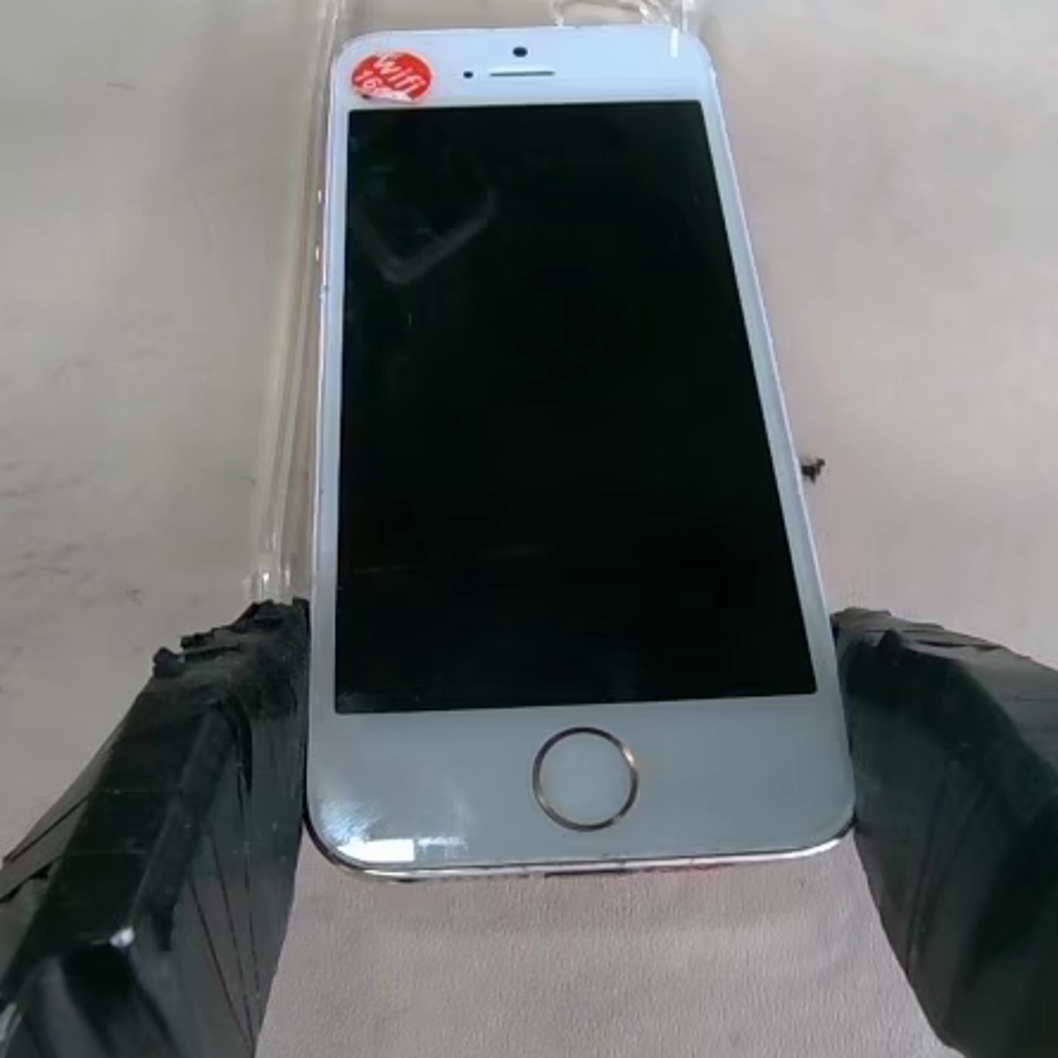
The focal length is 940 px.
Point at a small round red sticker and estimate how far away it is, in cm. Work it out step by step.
Location: (393, 72)
Edge pixels: (350, 76), (431, 76)
Span in pixels = 431 - 350 = 81 px
Physical span ~ 1.2 cm
Distance = focal length * physical span / span in pixels = 940 * 1.2 / 81 = 13.9 cm
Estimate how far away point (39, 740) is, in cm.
11.3
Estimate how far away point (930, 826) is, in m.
0.07
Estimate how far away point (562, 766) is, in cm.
9.2
